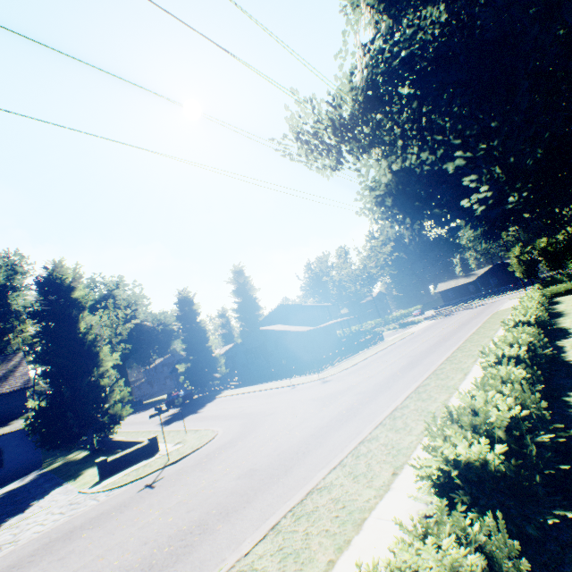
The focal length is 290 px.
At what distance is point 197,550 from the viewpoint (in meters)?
6.40

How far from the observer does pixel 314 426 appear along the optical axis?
1232 cm

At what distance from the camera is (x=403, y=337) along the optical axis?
34812mm

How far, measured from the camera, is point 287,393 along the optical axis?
2195 cm

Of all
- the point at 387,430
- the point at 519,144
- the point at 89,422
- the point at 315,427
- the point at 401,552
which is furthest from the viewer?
the point at 89,422

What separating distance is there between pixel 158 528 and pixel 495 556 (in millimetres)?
8182

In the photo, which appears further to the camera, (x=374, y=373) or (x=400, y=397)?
(x=374, y=373)

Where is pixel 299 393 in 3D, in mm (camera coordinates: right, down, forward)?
(988, 7678, 20391)

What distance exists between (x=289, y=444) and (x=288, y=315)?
38132 mm

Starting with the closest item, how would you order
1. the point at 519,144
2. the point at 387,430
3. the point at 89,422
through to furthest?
the point at 519,144, the point at 387,430, the point at 89,422

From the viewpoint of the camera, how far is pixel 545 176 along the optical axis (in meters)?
9.29

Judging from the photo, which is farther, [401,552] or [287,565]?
[287,565]

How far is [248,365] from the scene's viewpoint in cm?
4050

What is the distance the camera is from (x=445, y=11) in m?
11.2

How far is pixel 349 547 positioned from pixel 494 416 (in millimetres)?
3800

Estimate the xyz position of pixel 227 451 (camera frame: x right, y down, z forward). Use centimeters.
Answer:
(-257, 729, 1257)

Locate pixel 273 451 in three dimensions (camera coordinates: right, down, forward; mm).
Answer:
(-459, 6304, 10875)

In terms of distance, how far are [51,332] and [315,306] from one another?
115 ft

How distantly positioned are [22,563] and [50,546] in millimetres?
638

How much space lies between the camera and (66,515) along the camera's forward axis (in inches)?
427

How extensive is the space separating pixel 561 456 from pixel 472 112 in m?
8.94

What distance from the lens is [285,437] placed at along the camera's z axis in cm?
1207

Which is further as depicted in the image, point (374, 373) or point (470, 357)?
point (374, 373)
